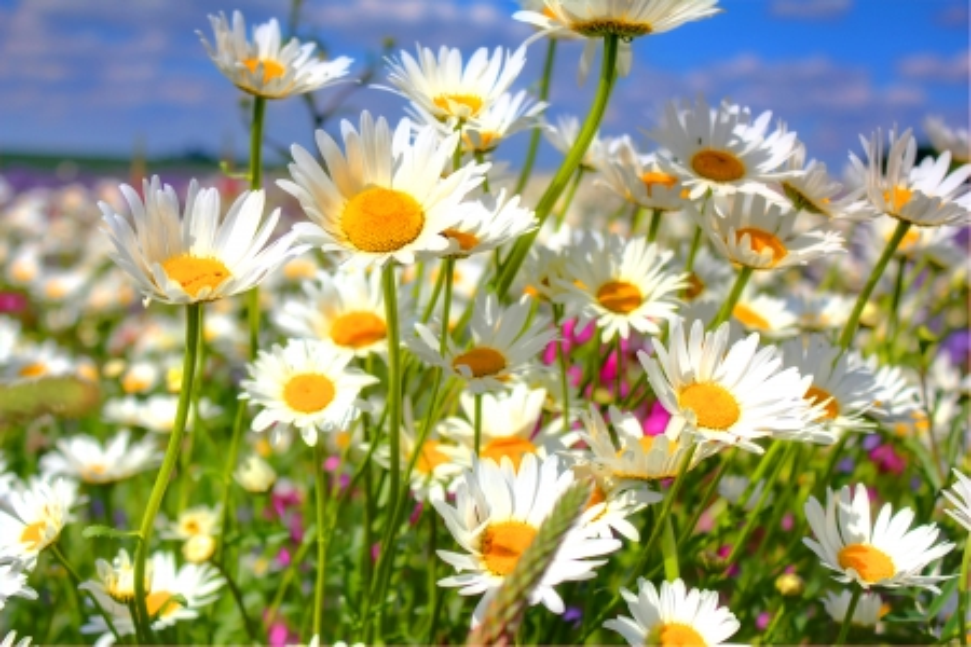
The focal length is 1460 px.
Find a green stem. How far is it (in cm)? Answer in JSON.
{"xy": [566, 164], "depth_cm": 35.8}
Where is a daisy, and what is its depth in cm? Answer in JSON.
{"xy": [380, 193], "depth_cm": 34.1}
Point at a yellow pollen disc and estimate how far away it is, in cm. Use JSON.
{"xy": [383, 221], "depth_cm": 33.1}
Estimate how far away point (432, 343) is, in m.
0.364
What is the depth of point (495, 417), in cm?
41.1
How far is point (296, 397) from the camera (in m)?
0.385
